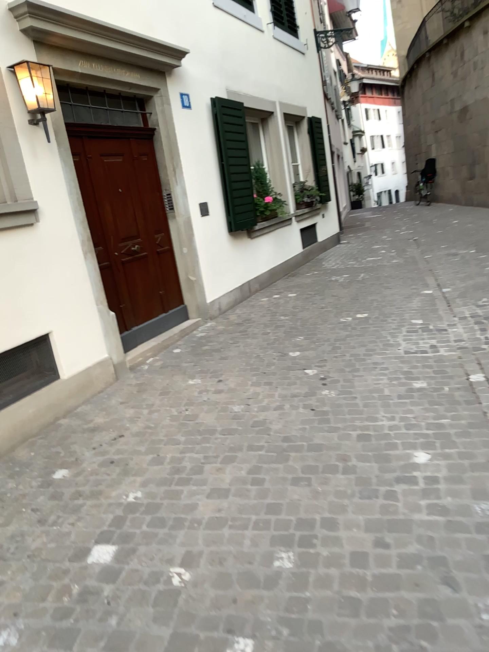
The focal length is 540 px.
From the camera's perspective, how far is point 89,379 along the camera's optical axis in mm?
4203

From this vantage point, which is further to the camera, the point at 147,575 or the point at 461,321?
the point at 461,321

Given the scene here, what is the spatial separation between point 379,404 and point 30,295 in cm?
244

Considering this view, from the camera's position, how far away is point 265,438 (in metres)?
3.16

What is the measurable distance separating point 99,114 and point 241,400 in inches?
112

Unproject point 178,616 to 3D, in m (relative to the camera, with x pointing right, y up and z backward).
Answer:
(-0.24, -1.04, -1.93)

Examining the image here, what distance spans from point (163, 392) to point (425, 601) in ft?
8.54

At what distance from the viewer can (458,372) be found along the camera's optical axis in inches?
147

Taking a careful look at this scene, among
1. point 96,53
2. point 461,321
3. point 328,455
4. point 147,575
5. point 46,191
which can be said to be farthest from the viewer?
point 461,321

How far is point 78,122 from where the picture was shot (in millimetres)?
4539

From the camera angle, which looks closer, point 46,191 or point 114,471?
point 114,471

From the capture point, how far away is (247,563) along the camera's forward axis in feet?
7.06

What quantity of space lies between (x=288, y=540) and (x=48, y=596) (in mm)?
978

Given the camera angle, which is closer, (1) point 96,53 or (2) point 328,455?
(2) point 328,455

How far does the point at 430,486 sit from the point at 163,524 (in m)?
1.23

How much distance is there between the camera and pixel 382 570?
2018 mm

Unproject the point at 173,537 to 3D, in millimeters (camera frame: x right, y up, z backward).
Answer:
(-315, -931, -2369)

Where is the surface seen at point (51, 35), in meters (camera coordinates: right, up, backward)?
(-1.41, 2.08, -3.92)

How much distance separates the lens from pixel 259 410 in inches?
140

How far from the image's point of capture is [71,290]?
13.4ft

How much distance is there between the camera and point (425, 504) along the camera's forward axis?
2.36 meters

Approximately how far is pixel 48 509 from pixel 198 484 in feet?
2.51

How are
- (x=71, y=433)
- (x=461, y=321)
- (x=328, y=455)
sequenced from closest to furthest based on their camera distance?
1. (x=328, y=455)
2. (x=71, y=433)
3. (x=461, y=321)
